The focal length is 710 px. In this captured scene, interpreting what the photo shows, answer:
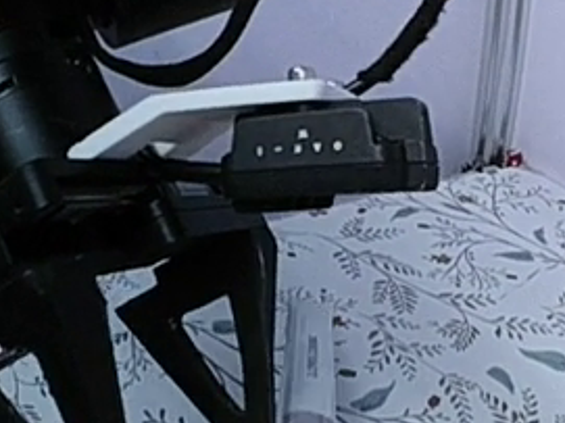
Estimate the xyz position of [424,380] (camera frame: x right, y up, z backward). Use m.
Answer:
(0.079, -0.090, -0.378)

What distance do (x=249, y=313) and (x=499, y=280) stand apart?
275mm

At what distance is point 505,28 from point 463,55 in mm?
50

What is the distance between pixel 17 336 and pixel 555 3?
60.5 centimetres

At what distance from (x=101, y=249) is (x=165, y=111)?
46 millimetres

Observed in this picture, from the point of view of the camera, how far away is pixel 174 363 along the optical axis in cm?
26.4

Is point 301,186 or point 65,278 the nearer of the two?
point 65,278

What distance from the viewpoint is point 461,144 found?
71.2cm

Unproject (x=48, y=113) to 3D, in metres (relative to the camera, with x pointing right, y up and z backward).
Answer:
(-0.069, 0.030, -0.204)

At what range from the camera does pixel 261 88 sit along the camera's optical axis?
0.588 feet

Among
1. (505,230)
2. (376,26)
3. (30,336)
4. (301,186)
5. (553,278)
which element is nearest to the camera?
(30,336)

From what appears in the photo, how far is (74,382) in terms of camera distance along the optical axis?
15.5cm

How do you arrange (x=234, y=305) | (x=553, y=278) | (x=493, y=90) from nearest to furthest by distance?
1. (x=234, y=305)
2. (x=553, y=278)
3. (x=493, y=90)

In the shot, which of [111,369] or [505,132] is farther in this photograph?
[505,132]

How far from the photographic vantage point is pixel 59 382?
6.12 inches

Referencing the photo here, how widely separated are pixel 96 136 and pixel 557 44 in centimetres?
55.3

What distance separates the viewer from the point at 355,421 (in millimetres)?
346

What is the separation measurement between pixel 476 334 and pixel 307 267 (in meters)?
0.12

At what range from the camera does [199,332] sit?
40.7 cm

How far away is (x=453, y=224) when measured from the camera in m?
0.54

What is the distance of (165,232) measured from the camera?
21.0cm

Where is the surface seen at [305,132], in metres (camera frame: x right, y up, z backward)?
(0.006, 0.020, -0.176)

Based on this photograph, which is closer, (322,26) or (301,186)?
(301,186)
